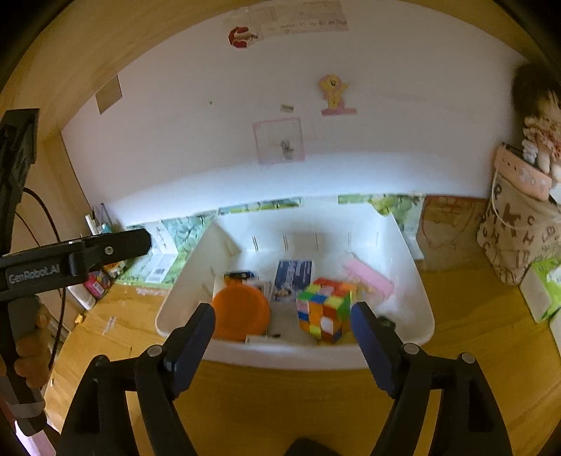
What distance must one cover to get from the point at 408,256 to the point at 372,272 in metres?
0.083

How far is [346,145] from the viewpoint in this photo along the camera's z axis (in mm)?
279

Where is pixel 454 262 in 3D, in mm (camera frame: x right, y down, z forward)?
(305, 26, 298)

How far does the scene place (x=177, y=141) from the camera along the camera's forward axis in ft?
0.984

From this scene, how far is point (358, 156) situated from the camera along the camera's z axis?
0.941ft

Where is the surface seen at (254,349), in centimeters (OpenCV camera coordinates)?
(-2.8, 9.5, 18.5)

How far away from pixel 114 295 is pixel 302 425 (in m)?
0.486

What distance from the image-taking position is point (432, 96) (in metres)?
0.199

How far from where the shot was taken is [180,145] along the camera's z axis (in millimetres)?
303

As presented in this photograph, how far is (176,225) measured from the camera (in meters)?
0.412

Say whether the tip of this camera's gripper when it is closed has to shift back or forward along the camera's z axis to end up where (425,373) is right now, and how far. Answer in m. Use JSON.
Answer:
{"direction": "back", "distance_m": 0.074}

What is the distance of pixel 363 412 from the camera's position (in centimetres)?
17.5

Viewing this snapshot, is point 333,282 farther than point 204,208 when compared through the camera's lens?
No

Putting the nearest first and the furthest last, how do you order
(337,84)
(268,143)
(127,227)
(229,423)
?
(229,423), (337,84), (268,143), (127,227)

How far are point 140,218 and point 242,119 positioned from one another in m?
0.328

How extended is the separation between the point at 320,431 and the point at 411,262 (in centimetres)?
21.6

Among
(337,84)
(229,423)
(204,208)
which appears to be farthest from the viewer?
(204,208)

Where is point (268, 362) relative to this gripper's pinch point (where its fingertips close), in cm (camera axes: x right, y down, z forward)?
(-1.8, 9.0, 8.7)

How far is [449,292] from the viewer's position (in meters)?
0.262

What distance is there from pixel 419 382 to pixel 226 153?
35.0 cm

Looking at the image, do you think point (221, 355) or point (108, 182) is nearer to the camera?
point (221, 355)

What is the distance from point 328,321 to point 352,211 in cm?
19.2

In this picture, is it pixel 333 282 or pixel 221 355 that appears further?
pixel 333 282

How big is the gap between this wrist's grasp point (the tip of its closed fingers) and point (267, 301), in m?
0.136

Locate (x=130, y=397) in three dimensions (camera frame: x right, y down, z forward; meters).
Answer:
(-0.235, 0.229, 0.207)

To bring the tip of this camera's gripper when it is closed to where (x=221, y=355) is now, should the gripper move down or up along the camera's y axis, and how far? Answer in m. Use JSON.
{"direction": "down", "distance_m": 0.091}

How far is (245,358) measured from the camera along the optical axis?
216mm
